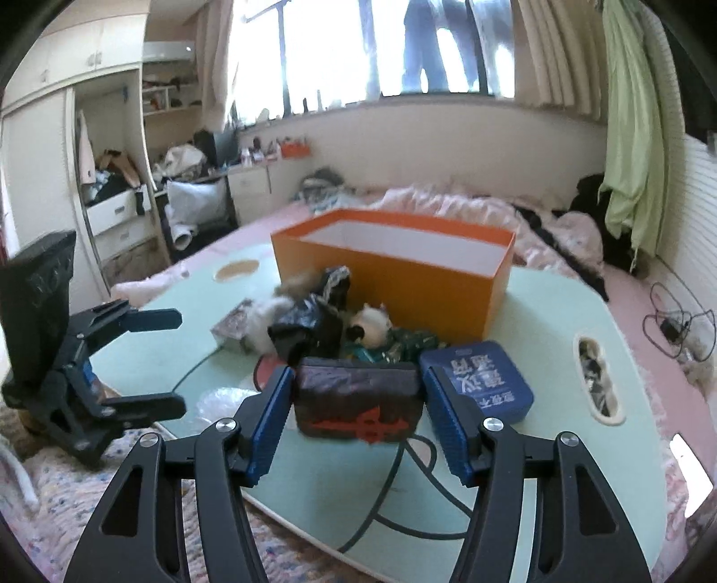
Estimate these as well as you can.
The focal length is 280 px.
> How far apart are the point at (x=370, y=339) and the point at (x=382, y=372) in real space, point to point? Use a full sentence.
The point at (x=370, y=339) and the point at (x=382, y=372) sit about 0.078 m from each other.
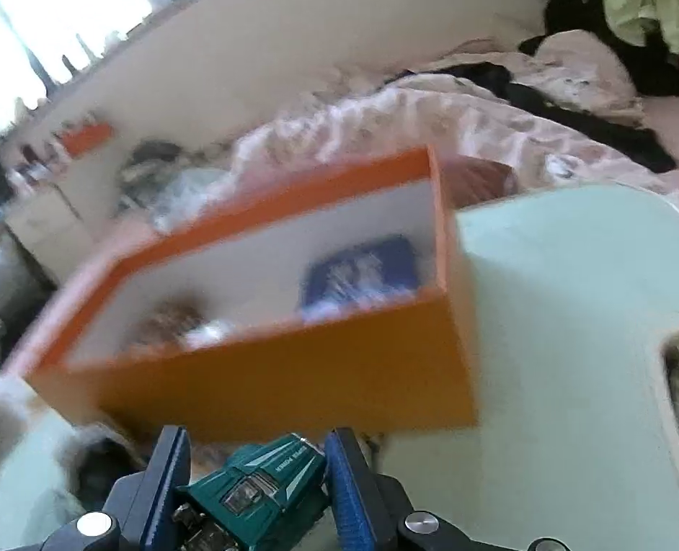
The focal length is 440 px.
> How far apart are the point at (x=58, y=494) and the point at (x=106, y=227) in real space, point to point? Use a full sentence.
The point at (x=58, y=494) and the point at (x=106, y=227) sit about 1.372 m from each other.
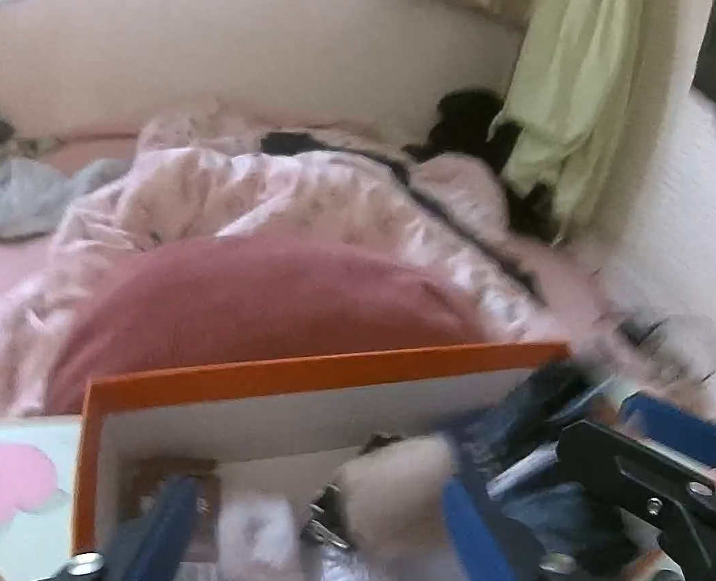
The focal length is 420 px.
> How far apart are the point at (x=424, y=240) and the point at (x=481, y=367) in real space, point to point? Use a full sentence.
The point at (x=424, y=240) and the point at (x=481, y=367) sit about 0.366 m from each other.
